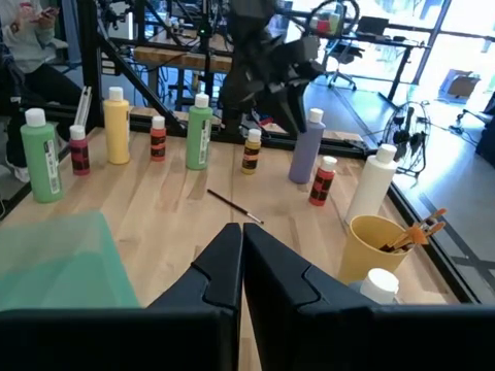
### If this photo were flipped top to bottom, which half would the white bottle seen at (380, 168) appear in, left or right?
right

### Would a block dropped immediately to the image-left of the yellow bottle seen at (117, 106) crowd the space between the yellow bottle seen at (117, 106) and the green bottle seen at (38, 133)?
yes

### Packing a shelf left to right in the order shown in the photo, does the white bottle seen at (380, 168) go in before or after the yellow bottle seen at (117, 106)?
after

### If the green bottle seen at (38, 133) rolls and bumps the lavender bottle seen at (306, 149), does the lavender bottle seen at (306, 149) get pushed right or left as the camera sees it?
right

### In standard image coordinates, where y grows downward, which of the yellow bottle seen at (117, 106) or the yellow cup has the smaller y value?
the yellow bottle

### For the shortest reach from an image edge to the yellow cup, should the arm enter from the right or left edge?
right

